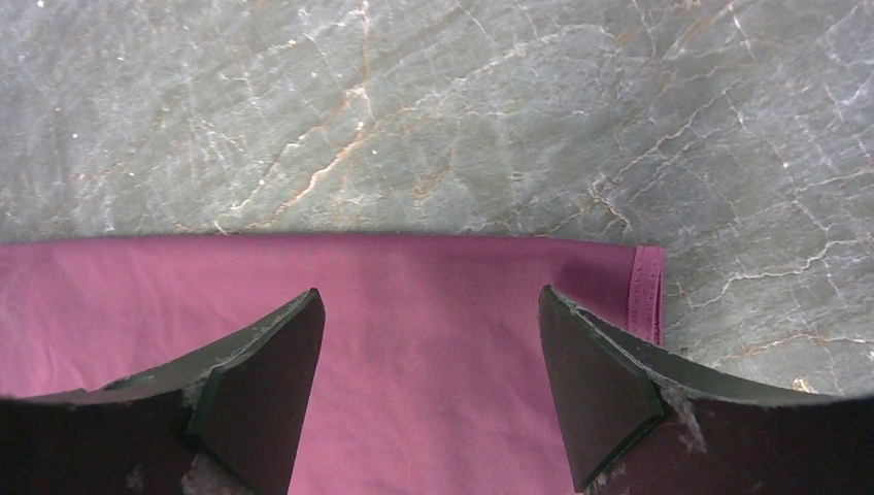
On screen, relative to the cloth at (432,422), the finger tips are higher.
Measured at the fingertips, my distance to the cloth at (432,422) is 7.2 cm.
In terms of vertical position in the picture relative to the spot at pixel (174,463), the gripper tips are further up.
